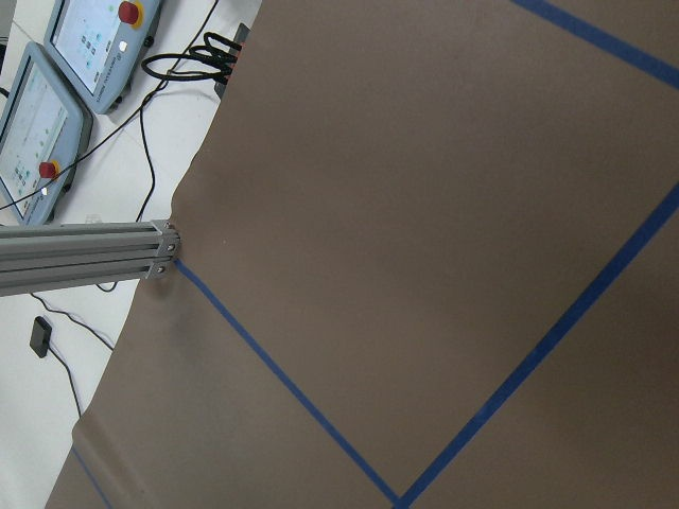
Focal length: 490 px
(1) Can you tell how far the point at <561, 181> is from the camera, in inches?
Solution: 14.0 inches.
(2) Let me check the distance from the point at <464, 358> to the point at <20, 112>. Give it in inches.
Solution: 36.7 inches.
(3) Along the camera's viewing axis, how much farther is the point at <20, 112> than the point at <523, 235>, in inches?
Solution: 21.2 inches.
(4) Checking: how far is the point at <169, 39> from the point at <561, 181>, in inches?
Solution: 23.7 inches.
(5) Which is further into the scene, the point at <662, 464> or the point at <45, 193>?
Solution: The point at <45, 193>.
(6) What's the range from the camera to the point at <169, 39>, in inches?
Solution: 28.0 inches.
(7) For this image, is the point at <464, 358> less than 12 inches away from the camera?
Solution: No.
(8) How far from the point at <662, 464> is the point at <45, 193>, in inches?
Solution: 38.2 inches.
